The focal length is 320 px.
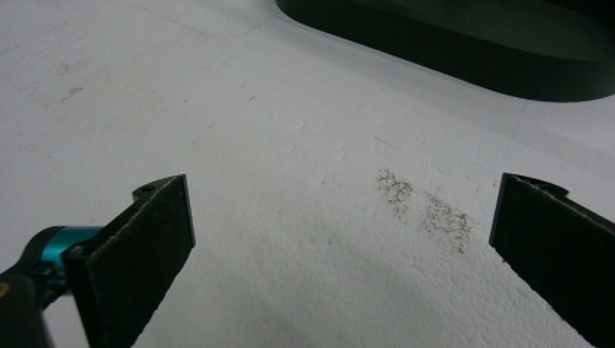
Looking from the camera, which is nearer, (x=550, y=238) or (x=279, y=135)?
(x=550, y=238)

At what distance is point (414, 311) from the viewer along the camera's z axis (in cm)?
12.7

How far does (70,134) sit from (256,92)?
0.389 feet

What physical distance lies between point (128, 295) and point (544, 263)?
0.313 ft

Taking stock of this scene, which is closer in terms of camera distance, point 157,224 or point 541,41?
point 157,224

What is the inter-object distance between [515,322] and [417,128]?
10.7 centimetres

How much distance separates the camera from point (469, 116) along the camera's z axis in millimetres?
188

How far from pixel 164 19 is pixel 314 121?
0.183 metres

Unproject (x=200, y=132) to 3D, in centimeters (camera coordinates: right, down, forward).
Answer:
(-6.4, -2.6, 19.1)

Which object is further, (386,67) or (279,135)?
(386,67)

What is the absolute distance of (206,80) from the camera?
0.220 m

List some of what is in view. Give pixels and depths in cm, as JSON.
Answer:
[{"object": "tray", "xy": [472, 55], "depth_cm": 19.4}]

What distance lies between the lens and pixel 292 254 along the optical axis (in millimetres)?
143

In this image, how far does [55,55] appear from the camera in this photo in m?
0.248

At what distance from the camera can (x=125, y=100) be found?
0.694 ft

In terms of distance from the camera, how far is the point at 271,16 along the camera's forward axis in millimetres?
266

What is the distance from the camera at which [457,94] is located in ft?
0.655

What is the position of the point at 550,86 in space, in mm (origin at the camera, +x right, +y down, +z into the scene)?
(145, -52, 185)
